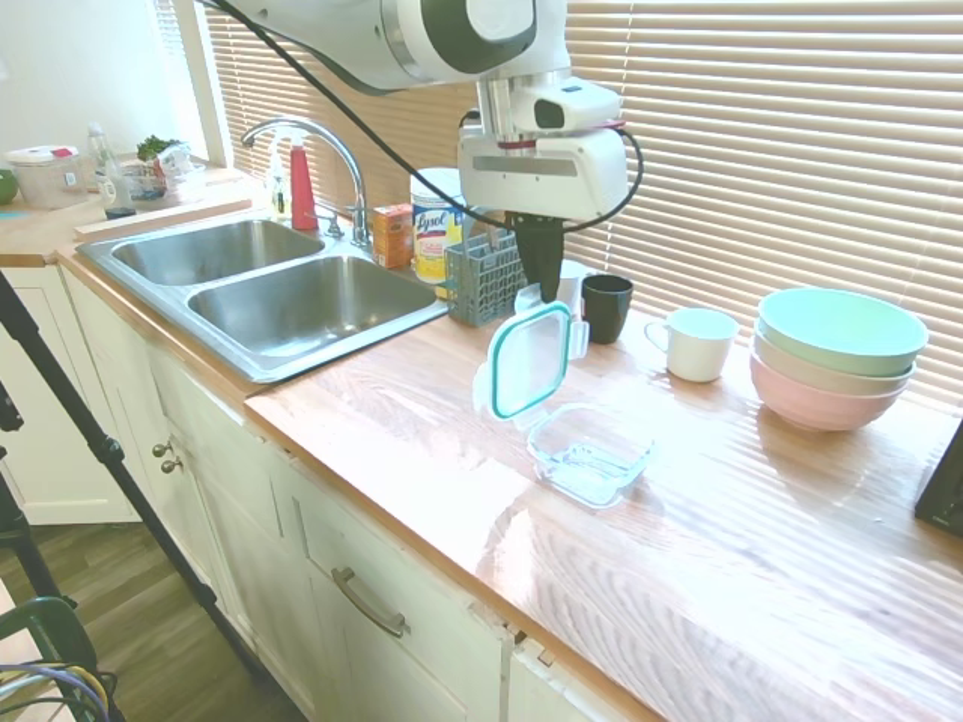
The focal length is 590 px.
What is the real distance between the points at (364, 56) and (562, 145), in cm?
17.6
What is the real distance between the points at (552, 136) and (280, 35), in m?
0.231
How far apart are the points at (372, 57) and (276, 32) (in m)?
0.074
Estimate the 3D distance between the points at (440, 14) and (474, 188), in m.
0.226
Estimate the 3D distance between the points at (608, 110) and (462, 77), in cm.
12.6
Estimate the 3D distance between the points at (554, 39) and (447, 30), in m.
0.121
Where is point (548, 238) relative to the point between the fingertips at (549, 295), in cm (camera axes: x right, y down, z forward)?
-0.8, -5.1, -5.2
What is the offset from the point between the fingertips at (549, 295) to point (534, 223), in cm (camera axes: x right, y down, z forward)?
-2.0, -6.7, -4.6
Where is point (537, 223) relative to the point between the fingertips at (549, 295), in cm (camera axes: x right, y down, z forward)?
-1.8, -6.6, -4.9
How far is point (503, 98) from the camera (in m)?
0.507
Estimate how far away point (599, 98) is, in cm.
48.4
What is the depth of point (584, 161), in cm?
49.1
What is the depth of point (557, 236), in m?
0.587
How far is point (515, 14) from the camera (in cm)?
43.6
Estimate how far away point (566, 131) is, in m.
0.487
